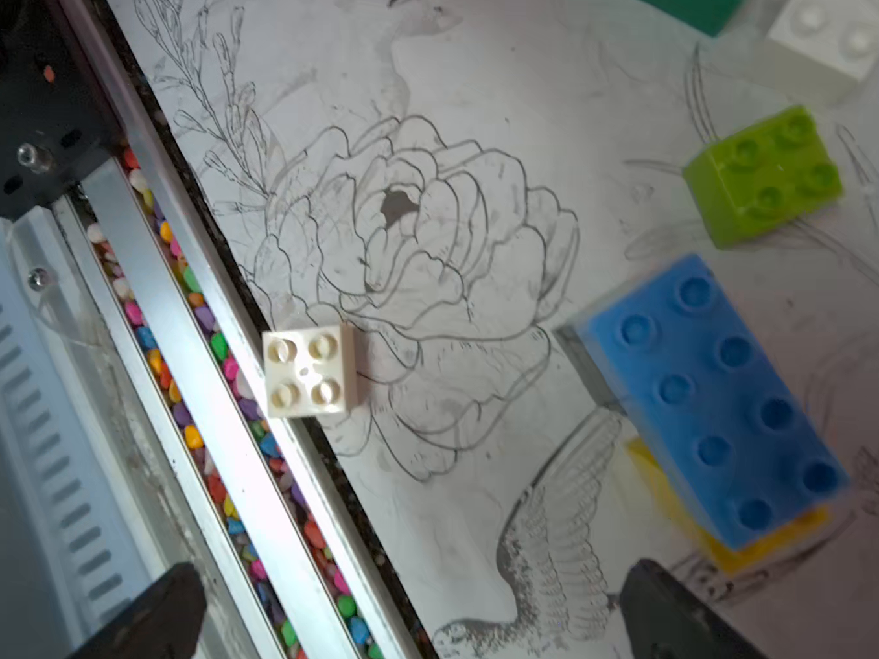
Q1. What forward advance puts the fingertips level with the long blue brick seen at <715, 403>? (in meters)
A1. 0.026 m

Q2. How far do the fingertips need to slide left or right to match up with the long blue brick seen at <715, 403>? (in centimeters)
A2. 7.3 cm right

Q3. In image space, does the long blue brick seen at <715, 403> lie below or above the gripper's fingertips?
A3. above

